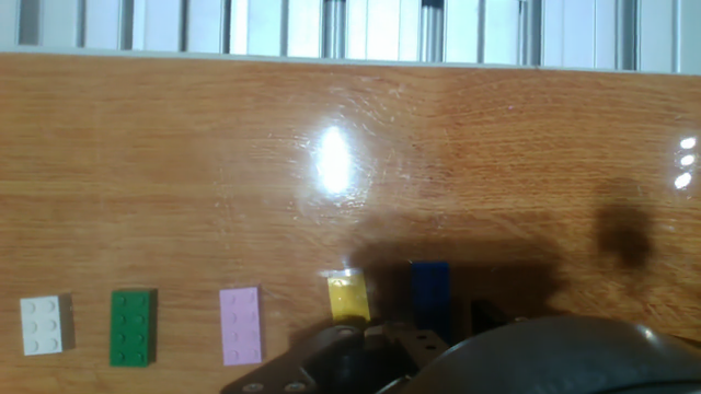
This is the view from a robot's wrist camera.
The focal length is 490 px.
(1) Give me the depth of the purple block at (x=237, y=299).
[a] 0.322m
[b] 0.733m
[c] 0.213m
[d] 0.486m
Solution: c
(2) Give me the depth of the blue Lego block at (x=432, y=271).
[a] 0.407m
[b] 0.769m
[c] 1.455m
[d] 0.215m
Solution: d
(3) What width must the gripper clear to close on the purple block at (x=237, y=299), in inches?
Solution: 0.6in
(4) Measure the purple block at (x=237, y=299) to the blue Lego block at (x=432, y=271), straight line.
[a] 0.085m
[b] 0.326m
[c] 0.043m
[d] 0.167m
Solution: a
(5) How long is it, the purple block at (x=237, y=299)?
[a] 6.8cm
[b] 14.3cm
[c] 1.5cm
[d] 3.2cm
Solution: d
